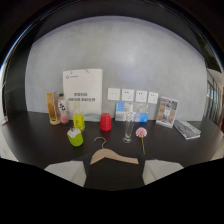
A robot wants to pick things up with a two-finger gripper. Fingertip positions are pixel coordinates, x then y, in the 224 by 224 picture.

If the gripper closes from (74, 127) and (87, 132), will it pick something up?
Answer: No

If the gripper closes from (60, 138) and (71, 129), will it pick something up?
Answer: No

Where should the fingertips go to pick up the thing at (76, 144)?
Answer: [[65, 136], [83, 133]]

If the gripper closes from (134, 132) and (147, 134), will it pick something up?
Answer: Yes

